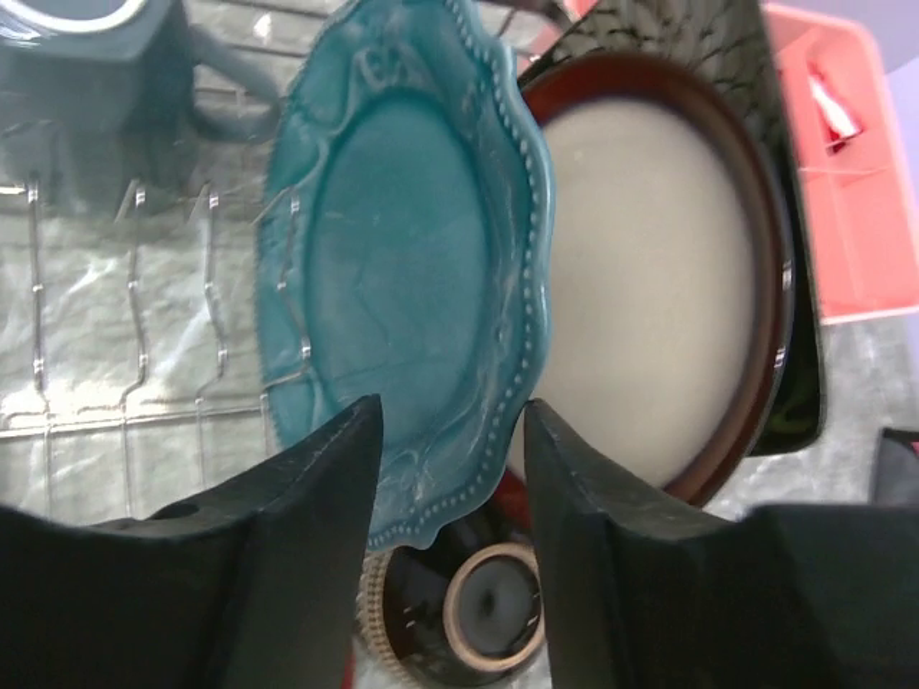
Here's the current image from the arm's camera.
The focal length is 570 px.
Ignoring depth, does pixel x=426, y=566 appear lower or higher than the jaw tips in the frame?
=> lower
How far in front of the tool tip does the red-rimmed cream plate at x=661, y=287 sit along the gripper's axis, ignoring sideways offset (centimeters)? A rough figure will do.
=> ~7 centimeters
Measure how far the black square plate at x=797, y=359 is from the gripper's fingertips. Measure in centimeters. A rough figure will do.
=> ~11 centimeters
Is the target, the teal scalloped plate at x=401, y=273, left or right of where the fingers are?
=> left
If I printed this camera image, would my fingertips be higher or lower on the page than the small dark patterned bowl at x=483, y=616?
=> higher
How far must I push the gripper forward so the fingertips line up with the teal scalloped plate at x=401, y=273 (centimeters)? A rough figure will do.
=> ~7 centimeters
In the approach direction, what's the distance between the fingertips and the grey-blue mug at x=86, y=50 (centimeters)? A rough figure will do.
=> ~10 centimeters
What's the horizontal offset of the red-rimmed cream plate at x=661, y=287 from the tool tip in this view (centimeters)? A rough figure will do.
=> right 7 centimeters
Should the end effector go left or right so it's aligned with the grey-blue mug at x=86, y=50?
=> left
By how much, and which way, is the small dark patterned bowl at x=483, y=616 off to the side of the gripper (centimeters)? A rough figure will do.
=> right 1 centimeter
